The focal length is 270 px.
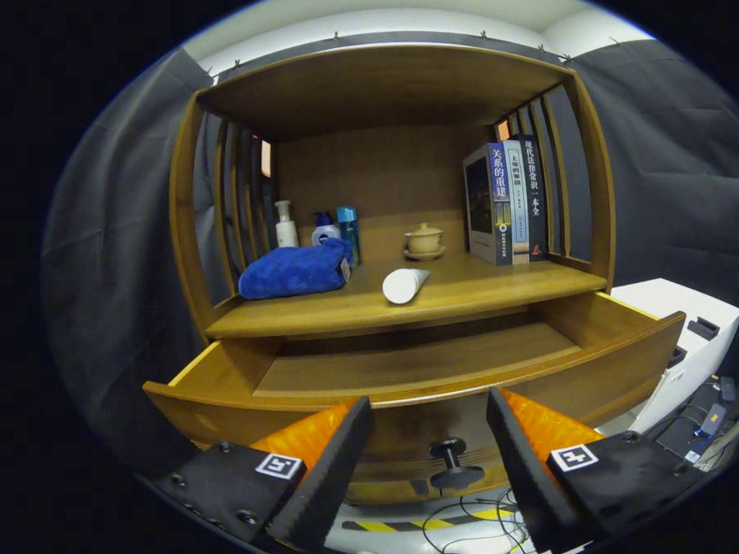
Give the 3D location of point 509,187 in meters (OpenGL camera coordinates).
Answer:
(0.229, 0.180, -0.384)

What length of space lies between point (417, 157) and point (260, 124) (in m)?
0.393

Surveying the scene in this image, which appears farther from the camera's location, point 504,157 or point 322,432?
point 504,157

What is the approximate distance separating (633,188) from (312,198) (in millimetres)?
1525

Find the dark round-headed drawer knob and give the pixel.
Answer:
(453,465)

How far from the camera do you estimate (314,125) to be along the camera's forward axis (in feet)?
1.643

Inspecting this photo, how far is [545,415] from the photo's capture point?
88mm

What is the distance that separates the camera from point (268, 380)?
386 mm

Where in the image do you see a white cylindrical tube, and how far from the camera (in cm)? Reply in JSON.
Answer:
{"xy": [404, 285], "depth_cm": 29.4}

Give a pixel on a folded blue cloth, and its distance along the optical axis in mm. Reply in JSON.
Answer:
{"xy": [295, 270], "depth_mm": 395}

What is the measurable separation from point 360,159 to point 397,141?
4.18 inches

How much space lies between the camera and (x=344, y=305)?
331 millimetres

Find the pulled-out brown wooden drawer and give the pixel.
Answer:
(417, 368)

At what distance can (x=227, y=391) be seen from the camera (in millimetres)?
279

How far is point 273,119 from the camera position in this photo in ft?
1.369

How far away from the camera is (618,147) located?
81.1cm

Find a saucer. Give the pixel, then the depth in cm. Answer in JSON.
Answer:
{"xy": [426, 256], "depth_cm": 54.1}

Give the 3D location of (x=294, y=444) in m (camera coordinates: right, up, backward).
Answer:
(-0.038, -0.080, -0.090)

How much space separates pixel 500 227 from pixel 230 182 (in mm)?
477

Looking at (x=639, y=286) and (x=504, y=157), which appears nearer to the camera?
(x=504, y=157)

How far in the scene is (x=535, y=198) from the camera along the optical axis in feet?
1.278

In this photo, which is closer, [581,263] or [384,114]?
[581,263]
